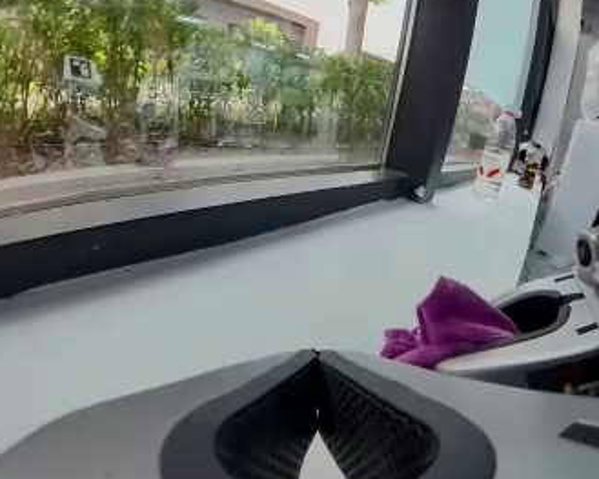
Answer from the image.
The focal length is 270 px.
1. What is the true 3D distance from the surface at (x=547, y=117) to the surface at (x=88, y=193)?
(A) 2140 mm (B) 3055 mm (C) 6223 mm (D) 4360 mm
B
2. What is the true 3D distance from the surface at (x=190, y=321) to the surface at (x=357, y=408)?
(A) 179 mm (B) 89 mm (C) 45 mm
A
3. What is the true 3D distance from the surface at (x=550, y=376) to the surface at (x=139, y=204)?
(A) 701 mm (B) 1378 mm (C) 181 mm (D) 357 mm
D
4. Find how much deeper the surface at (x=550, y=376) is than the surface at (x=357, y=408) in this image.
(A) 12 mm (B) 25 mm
B
